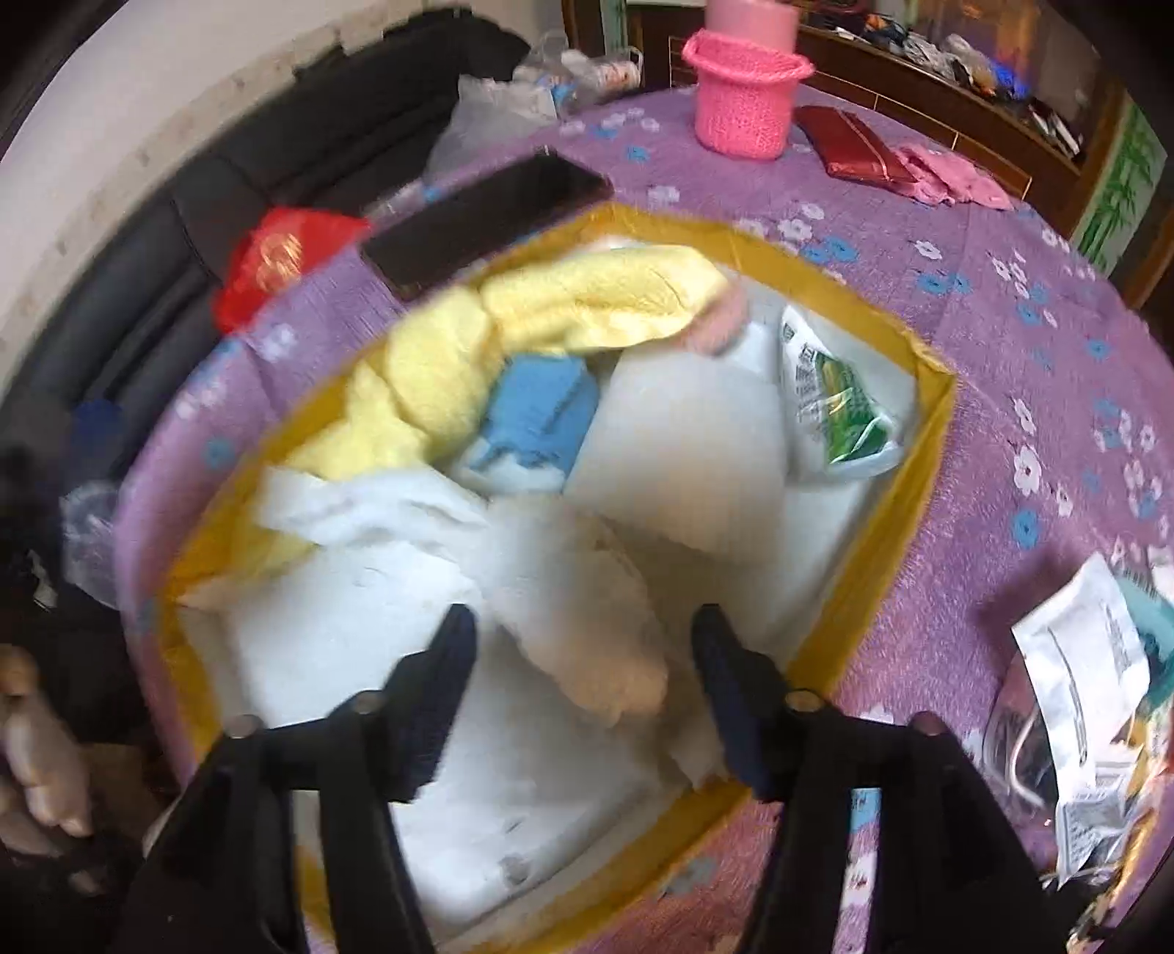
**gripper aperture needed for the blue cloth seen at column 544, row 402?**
The blue cloth seen at column 544, row 402 measures 3.5 cm across.

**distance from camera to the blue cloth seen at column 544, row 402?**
The blue cloth seen at column 544, row 402 has a depth from the camera of 15.2 cm.

